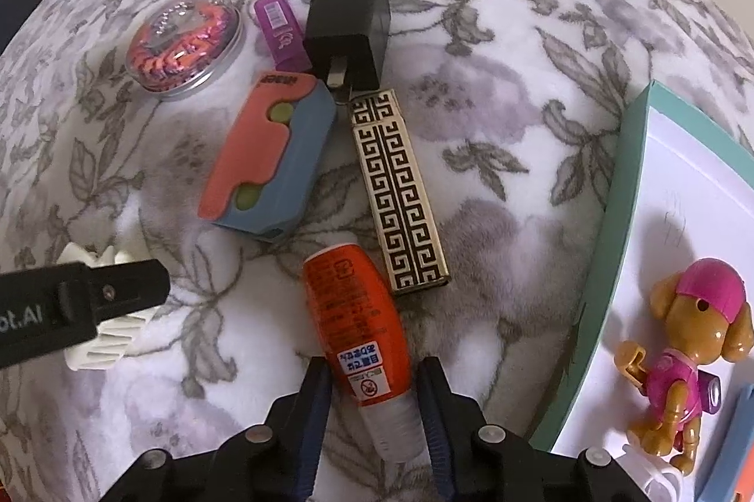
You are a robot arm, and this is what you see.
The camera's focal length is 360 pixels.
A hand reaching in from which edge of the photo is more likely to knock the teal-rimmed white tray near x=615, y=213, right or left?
right
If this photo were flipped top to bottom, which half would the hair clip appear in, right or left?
left
